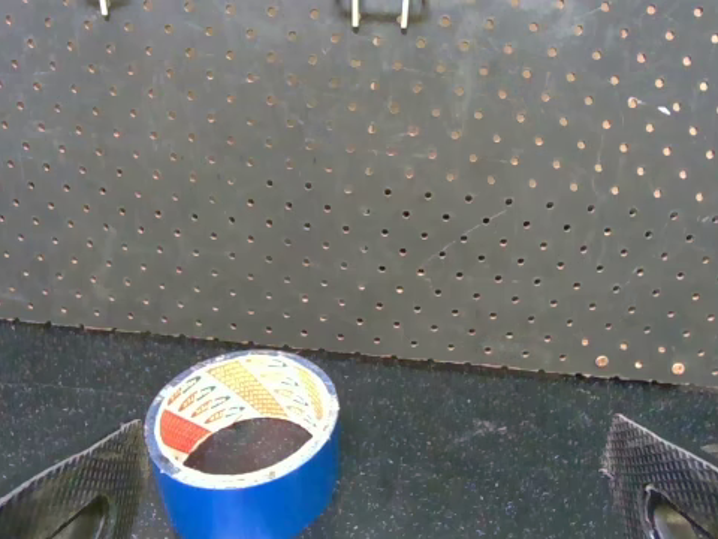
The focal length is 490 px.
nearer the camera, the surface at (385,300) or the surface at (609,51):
The surface at (609,51)
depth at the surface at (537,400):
31.8 cm
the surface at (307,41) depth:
29.6 cm
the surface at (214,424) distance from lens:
28.5 cm
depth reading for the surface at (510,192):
30.5 cm
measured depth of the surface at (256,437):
28.7 cm
